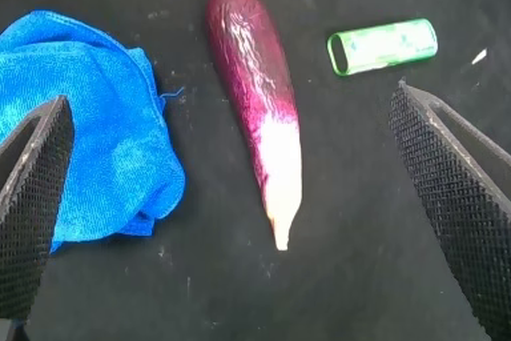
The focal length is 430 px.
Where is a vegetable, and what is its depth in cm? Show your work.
Pixel: (248, 52)
Edges: (240, 123), (295, 105)
Size in the image = √((295 − 240)² + (123 − 105)²) = 58 px
Physical size ≈ 3.6 cm
Distance from the camera = focal length × physical size / size in the image = 430 × 3.6 / 58 = 26.7 cm
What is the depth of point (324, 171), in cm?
30.1
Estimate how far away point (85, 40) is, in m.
0.255
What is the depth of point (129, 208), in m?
0.218
